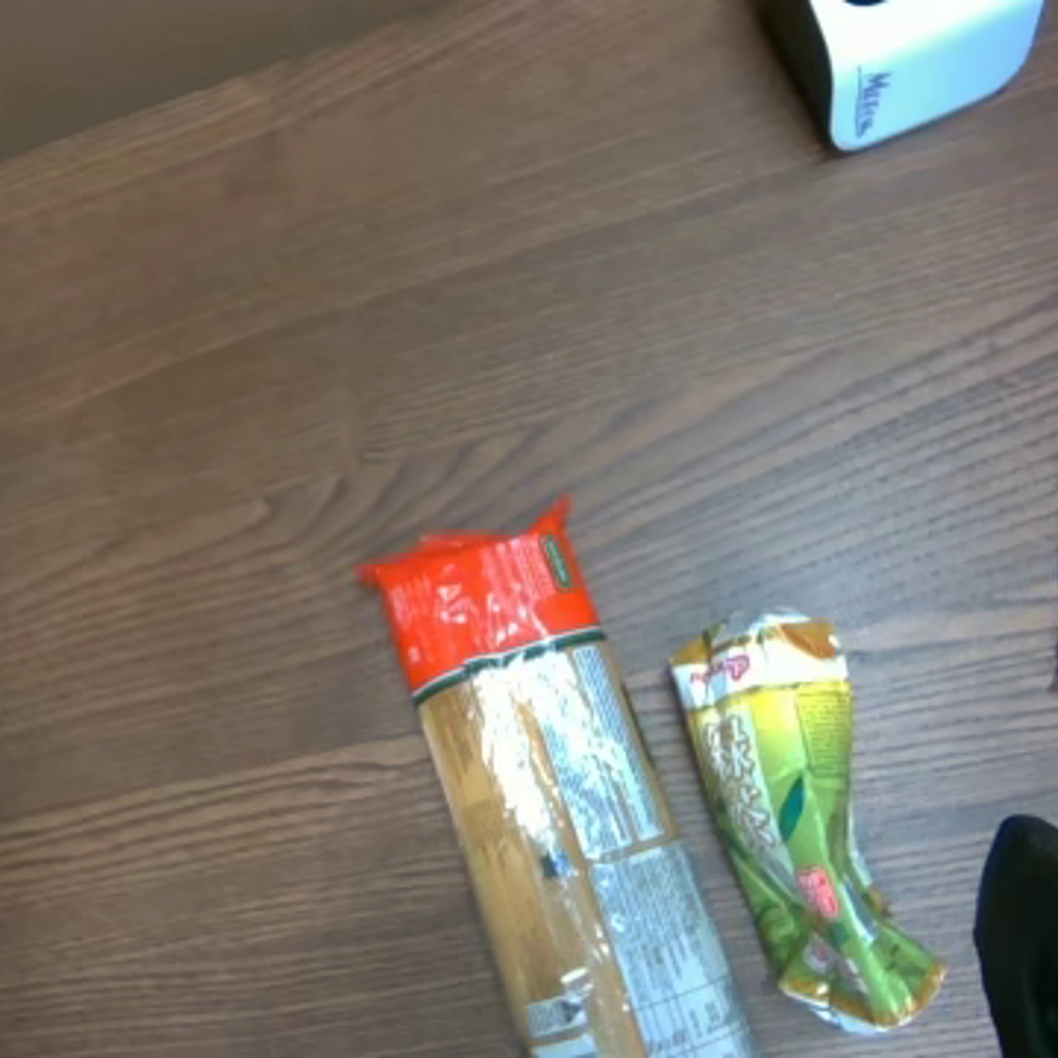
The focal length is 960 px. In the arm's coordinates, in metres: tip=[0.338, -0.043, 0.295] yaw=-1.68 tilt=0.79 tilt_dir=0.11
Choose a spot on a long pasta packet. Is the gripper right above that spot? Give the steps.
Long pasta packet: at (598, 927)
Where the gripper would land: (615, 848)
Offset right in the image: about -0.007 m
Offset up in the image: about -0.026 m
Image right, in the arm's axes = (cos(yaw), sin(yaw)) = (cos(-1.68), sin(-1.68)) = (-0.109, -0.994)
Image up, in the arm's axes = (-sin(yaw), cos(yaw)) = (0.994, -0.109)
Move = offset right * image right + offset up * image up = -0.007 * (-0.109, -0.994) + (-0.026) * (0.994, -0.109) = (-0.025, 0.010) m
New position = tip + move = (0.338, -0.043) + (-0.025, 0.010) = (0.313, -0.033) m
Length of the move = sqrt((-0.025)^2 + 0.010^2) = 0.027 m
Lined up (within 0.02 m)? 0.027 >= 0.02, so no
